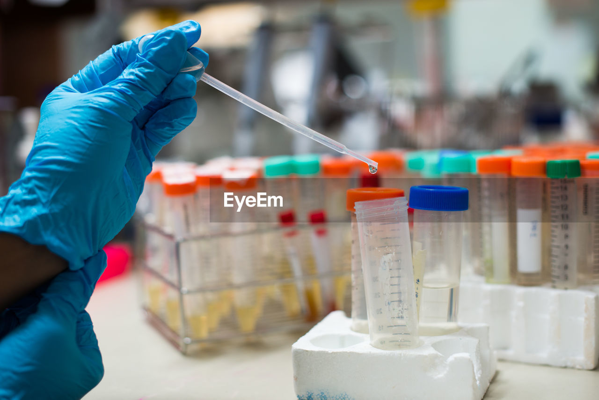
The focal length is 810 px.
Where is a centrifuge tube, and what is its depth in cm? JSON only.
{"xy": [243, 250], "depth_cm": 59.1}
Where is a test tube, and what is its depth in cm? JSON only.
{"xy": [186, 253], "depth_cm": 58.3}
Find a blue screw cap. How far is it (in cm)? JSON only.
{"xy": [438, 198], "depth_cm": 47.8}
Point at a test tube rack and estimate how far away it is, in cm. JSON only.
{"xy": [221, 293], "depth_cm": 59.3}
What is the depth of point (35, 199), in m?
0.471
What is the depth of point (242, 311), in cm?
59.1
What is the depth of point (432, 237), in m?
0.496
